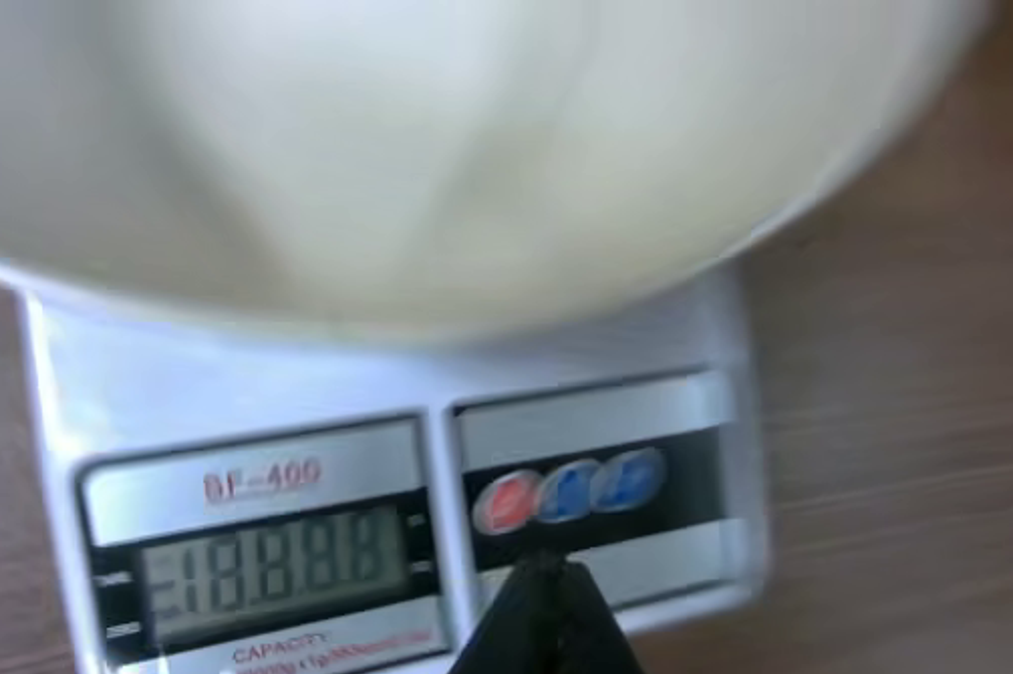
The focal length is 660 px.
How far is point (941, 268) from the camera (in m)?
0.207
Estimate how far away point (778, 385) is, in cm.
18.8
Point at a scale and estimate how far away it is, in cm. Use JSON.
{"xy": [305, 491], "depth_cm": 13.6}
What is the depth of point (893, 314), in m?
0.200
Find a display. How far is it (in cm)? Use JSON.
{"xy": [260, 572], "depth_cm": 13.4}
